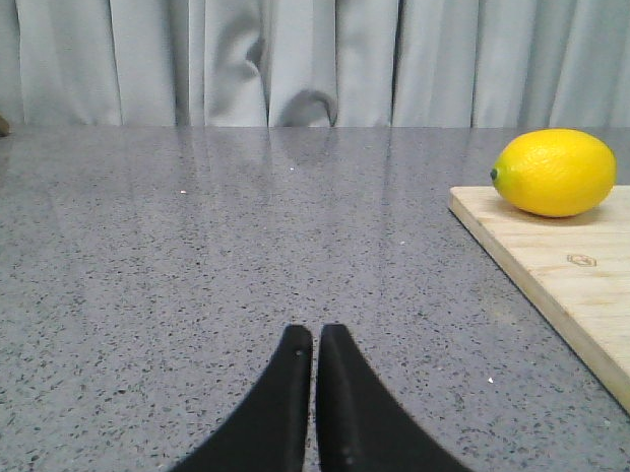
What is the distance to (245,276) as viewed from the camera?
12.72 inches

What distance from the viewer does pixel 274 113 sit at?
70.2 cm

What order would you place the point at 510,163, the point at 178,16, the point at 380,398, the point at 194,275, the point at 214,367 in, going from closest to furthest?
the point at 380,398
the point at 214,367
the point at 194,275
the point at 510,163
the point at 178,16

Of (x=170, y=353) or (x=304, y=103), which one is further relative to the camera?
(x=304, y=103)

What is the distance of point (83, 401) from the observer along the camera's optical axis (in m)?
0.224

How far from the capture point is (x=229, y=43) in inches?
25.98

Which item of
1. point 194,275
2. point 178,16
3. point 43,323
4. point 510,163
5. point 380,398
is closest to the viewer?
point 380,398

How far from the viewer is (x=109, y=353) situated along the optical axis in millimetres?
252

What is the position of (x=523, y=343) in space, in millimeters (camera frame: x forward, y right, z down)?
(266, 109, 56)

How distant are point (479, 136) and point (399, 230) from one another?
13.62 inches

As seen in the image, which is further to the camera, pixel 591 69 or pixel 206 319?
pixel 591 69

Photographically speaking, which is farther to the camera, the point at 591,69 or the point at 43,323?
the point at 591,69

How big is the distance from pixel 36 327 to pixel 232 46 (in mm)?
498

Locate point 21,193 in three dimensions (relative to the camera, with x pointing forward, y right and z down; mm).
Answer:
(449, -260, -38)

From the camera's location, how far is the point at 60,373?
239 mm

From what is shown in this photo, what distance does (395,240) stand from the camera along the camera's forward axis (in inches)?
14.78

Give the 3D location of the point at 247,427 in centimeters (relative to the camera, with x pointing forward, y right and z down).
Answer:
(7.4, -1.0, 2.8)

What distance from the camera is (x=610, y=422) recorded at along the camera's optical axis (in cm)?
21.8

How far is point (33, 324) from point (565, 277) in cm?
29.8

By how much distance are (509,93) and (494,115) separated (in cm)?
3.6

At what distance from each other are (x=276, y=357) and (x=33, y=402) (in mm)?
178

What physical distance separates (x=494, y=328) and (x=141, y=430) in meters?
0.184

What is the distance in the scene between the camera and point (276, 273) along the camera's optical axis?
0.326m
